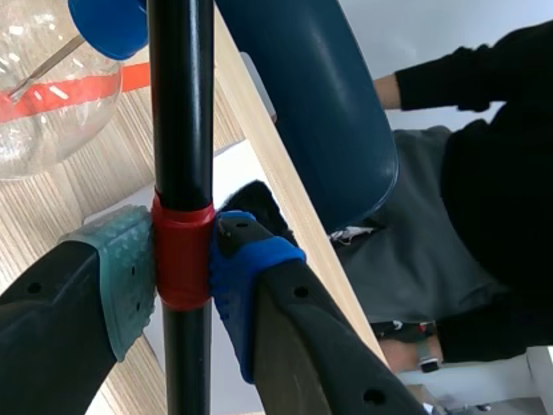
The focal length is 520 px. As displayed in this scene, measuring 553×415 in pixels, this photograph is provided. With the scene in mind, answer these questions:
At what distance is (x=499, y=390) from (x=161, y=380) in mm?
2118

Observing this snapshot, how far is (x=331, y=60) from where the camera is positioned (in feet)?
2.18

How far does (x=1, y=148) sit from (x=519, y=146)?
0.82m

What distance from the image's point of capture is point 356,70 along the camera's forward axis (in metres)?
0.68

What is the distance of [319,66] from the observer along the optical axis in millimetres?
662

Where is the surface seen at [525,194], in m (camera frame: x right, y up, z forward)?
(0.395, 0.021, 0.861)

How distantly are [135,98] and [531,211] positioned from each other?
27.10 inches

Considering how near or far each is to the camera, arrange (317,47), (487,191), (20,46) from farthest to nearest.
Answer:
(487,191) → (317,47) → (20,46)

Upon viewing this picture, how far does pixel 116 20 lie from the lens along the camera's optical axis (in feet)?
0.73

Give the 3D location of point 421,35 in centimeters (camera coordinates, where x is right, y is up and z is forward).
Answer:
(39.4, 47.0, 146.3)

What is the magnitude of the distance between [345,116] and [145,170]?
0.34m

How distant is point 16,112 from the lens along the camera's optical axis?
235 mm

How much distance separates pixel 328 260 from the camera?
612 millimetres

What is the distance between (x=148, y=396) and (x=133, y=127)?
0.20 meters

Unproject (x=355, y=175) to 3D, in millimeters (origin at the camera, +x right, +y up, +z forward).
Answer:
(99, 41, 682)

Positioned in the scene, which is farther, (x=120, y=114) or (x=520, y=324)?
(x=520, y=324)

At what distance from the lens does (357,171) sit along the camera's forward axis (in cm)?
68.1

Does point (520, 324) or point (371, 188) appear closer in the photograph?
point (371, 188)

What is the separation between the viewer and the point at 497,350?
3.148ft

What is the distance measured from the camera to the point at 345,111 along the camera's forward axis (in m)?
0.67

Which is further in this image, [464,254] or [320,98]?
[464,254]

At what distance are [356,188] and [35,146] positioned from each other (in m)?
0.49

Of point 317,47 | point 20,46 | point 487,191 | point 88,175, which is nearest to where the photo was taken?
point 20,46
